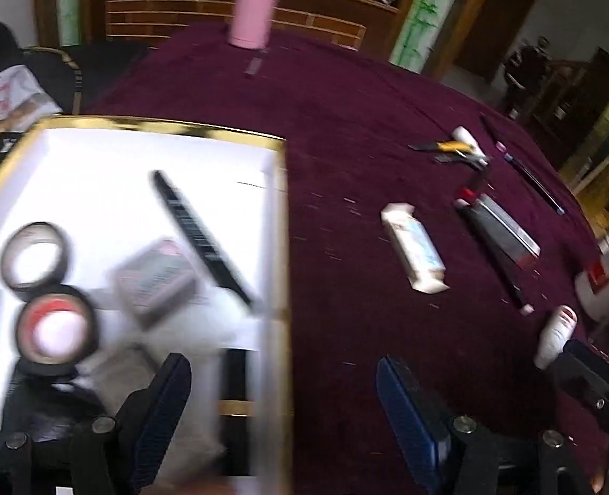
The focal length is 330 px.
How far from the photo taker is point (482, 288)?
0.954 feet

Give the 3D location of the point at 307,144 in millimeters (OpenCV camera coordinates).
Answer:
(4, -113, 349)

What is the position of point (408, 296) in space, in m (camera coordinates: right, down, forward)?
(0.087, 0.040, 0.259)

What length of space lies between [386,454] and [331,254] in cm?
15.8

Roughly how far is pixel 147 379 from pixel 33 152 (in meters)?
0.235

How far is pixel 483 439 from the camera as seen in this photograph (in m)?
0.061

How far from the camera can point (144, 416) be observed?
0.068 meters

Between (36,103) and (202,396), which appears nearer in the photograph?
(202,396)

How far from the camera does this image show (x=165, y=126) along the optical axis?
0.245 m

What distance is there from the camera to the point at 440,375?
0.221m

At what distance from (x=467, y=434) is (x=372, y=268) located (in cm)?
20.4

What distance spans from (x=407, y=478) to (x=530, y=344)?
198 millimetres

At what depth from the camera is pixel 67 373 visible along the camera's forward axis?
13.0 cm

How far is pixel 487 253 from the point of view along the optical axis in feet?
1.049

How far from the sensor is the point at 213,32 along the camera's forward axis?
1.709 ft

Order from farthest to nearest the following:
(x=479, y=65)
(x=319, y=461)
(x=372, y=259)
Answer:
(x=479, y=65)
(x=372, y=259)
(x=319, y=461)

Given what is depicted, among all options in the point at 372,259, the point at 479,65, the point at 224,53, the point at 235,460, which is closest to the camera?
the point at 235,460

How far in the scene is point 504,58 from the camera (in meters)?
3.628

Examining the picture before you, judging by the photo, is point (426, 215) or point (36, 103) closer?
point (426, 215)

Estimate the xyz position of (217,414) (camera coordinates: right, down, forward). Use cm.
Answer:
(-4.6, 9.0, 15.5)

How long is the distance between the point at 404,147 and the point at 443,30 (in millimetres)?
1144

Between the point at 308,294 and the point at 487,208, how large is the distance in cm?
24.3

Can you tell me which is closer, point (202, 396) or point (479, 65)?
point (202, 396)
